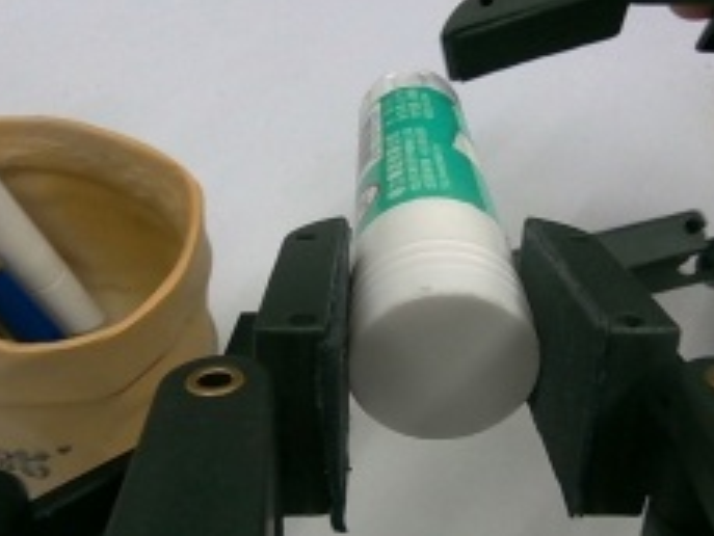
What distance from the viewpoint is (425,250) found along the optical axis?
0.082 metres

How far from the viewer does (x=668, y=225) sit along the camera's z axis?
130 mm

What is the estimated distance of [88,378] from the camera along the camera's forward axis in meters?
0.137

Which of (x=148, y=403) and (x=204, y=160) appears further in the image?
(x=204, y=160)

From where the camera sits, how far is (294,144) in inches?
11.54

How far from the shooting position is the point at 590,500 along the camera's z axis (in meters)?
0.069

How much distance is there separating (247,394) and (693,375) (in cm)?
4.4

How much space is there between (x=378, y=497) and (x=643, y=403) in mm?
139

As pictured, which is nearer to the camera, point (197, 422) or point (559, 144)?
point (197, 422)

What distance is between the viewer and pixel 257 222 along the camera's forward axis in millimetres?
261

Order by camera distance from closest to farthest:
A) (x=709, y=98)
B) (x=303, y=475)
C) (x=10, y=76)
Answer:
(x=303, y=475), (x=10, y=76), (x=709, y=98)

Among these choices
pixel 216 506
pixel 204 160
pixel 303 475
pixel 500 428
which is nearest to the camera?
pixel 216 506

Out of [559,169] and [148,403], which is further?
[559,169]

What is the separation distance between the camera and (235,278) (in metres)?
0.242

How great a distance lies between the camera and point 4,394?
13.6 centimetres

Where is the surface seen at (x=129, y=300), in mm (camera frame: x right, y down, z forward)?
(-67, 10, 203)

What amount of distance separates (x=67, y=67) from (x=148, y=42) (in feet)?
0.131

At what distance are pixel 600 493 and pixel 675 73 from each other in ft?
1.144

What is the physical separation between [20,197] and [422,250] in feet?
0.453

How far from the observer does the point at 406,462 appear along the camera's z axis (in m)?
0.201

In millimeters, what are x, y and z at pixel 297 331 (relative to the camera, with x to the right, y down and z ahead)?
(-6, 7, 69)

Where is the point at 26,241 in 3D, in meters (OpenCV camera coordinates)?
(-0.083, -0.006, 0.175)
